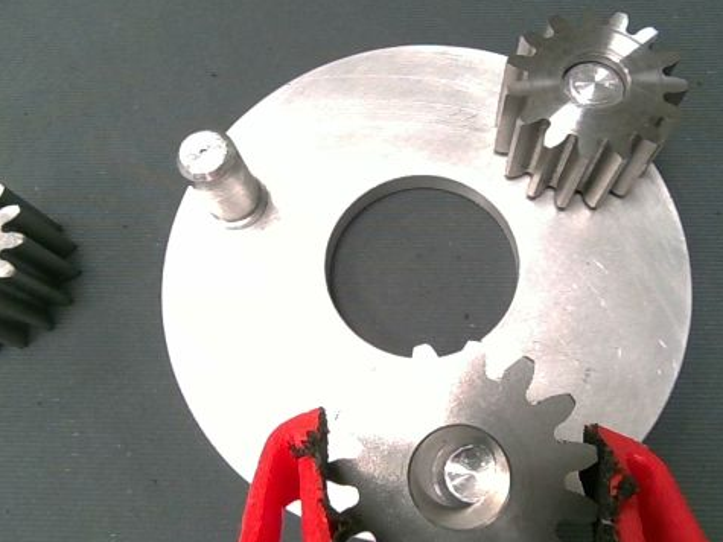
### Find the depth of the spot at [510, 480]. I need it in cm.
around 8.2 centimeters

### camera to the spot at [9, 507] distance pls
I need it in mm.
around 148 millimeters

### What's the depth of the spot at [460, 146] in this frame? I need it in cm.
around 16.0 centimeters

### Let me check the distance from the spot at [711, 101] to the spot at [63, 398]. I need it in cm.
around 19.6 centimeters

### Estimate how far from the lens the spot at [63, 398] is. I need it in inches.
around 6.1 inches

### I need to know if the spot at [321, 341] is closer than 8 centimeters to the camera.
no

